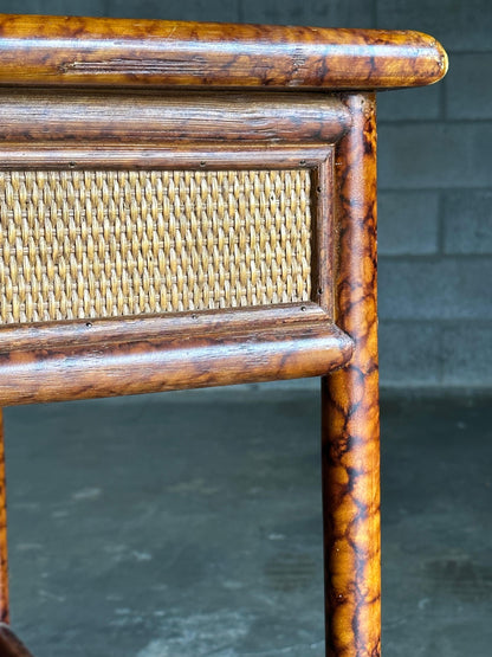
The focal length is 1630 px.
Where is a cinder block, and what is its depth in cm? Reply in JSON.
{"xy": [409, 354], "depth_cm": 496.9}
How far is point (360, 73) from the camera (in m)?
2.321
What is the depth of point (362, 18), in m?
4.935
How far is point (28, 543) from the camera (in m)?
3.606
